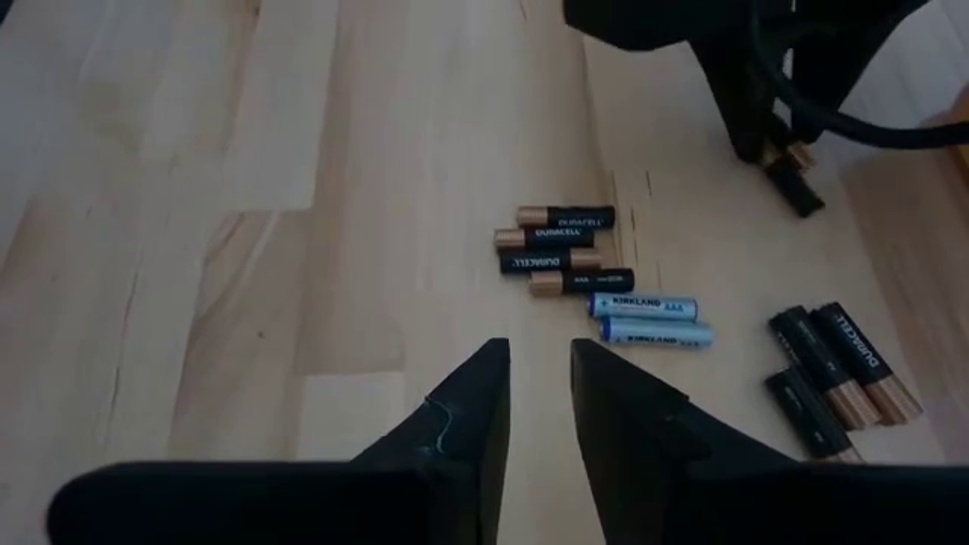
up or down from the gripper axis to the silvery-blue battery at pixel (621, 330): down
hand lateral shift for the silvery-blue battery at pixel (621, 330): 4.2 centimetres right
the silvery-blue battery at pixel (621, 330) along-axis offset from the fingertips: 8.0 centimetres
